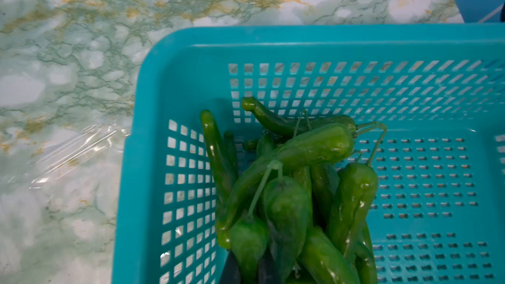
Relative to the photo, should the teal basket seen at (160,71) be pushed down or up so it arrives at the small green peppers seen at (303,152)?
down
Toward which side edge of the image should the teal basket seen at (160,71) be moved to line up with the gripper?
right
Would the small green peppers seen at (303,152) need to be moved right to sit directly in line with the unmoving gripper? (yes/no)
No.
